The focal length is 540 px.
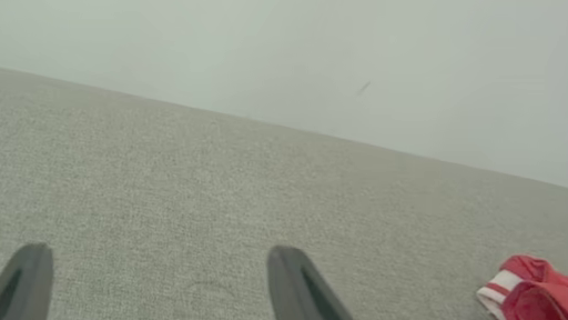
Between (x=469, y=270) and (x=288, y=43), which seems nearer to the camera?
(x=469, y=270)

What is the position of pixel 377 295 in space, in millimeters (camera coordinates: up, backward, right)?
(-67, -276, 46)

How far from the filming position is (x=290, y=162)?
0.389m

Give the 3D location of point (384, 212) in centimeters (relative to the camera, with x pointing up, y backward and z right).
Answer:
(-3.4, -36.0, 6.1)

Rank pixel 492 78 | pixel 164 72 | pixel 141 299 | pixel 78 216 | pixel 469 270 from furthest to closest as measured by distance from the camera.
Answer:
pixel 492 78 > pixel 164 72 > pixel 469 270 > pixel 78 216 > pixel 141 299

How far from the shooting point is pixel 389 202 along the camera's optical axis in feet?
1.231

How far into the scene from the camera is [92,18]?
568mm

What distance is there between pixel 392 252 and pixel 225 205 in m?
0.096

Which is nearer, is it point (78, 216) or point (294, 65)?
point (78, 216)

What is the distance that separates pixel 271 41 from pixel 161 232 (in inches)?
15.78

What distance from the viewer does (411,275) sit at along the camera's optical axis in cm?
30.3

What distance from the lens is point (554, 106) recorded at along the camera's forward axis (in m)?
0.731

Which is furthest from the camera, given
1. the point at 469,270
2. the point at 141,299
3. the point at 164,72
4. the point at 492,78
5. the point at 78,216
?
the point at 492,78

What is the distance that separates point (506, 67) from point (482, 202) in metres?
0.315

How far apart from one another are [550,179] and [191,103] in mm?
469

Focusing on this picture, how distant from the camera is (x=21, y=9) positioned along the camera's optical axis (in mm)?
546

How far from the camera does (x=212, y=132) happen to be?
400mm

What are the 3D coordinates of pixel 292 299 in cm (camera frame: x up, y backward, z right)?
(-2.3, -9.1, 0.2)

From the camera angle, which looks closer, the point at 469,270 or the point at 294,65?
the point at 469,270

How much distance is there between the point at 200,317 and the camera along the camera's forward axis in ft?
0.722

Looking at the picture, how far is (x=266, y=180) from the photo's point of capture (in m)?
0.348

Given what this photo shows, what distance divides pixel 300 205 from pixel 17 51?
408mm

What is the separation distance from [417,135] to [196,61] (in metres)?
0.282
